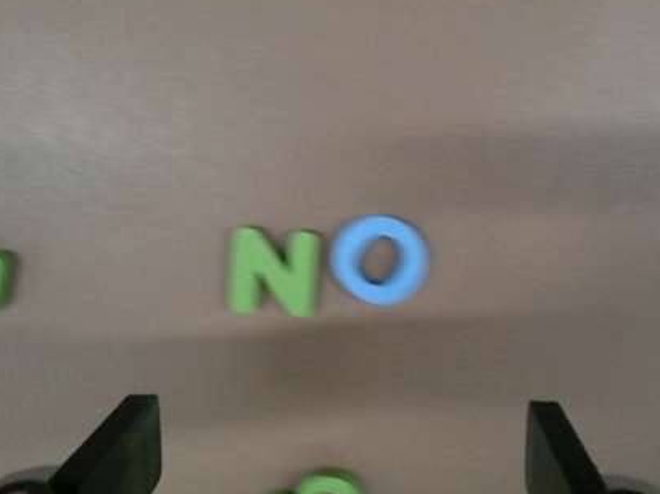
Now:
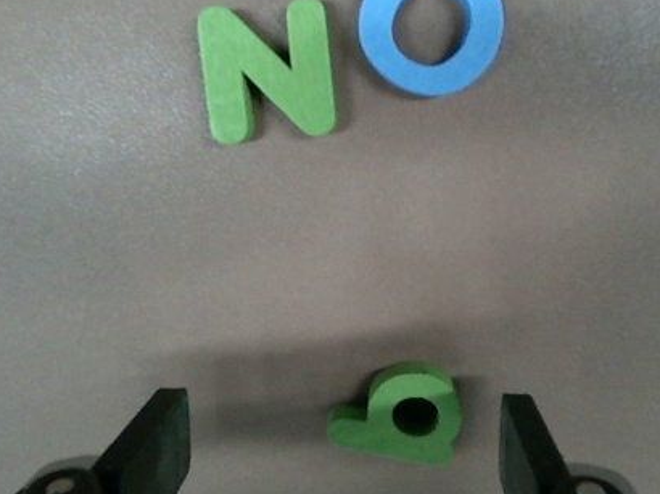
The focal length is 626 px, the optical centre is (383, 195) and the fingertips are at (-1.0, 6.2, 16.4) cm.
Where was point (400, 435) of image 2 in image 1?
out of view
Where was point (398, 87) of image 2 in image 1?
[354, 295]
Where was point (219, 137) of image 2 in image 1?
[232, 307]
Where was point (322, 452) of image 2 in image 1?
out of view
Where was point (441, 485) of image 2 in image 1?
out of view
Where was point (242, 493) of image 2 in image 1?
out of view
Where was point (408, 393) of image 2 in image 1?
[326, 490]
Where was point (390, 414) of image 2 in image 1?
out of view
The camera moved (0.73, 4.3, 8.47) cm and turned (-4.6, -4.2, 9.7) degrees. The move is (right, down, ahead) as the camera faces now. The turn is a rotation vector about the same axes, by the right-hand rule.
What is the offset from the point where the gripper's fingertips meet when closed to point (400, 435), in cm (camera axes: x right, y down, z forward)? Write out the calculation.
In image 1: out of view, so can't triangulate
Estimated depth ≈ 15.7 cm
Right of the camera = (x - centre x) × depth / focal length = (400 - 383) × 15.7 / 626 = 0.4 cm
Down from the camera = (y - centre y) × depth / focal length = (435 - 195) × 15.7 / 626 = 6.0 cm
From the fingertips = (right, down, depth) - fingertips = (0.4, 6.0, 15.7) - (-1.0, 6.2, 16.4) = (1.4, -0.2, -0.7) cm
If I closed now, would that point be between the fingertips? yes
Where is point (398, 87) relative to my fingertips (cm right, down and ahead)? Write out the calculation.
In image 1: (354, 295)
Lens distortion: small
Corrected for the turn = (354, 295) rotated by (4.6, 4.2, -9.7) degrees = (413, 244)
Parallax in y = 244 - 87 = 157 px
Pixels from centre = 244 - 195 = 49 px
Depth = (focal length × move down - pixels from centre × move ahead) / parallax = (626 × 4.3 - 49 × 8.47) / 157 = (2691.8 - 415.03) / 157 = 2276.77 / 157 = 14.5 cm
Right of the camera = (x - centre x) × depth / focal length = (398 - 383) × 14.5 / 626 = 0.3 cm
Down from the camera = (y - centre y) × depth / focal length = (87 - 195) × 14.5 / 626 = -2.5 cm
From the fingertips = (right, down, depth) - fingertips = (0.3, -2.5, 14.5) - (-1.0, 6.2, 16.4) = (1.3, -8.7, -1.9) cm
If I closed now, would that point be between the fingertips? no
